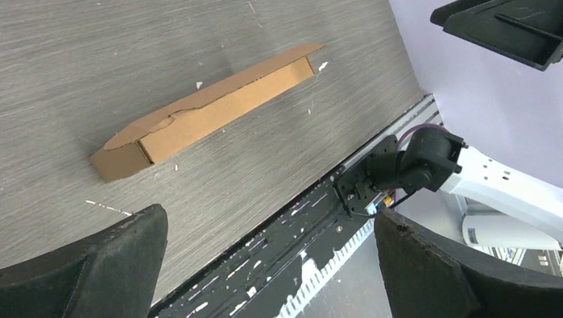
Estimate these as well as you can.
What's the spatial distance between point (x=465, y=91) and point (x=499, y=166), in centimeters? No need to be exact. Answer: Straight line: 29 cm.
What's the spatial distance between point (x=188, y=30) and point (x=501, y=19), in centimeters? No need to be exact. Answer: Straight line: 32 cm.
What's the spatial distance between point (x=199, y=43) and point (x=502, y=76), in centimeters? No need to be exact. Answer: Straight line: 58 cm.
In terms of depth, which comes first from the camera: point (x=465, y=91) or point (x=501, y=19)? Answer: The closer one is point (x=501, y=19).
